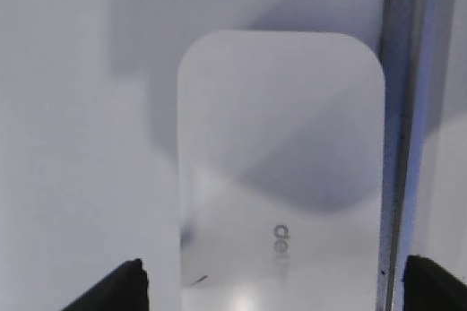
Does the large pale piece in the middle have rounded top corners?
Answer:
Yes, its top corners are rounded.
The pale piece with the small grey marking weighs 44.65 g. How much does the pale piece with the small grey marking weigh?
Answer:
44.65 g
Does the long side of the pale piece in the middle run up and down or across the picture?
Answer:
Up and down
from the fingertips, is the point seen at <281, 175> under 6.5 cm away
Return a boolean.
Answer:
true
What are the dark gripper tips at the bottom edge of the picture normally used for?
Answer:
They are used for gripping and holding objects.
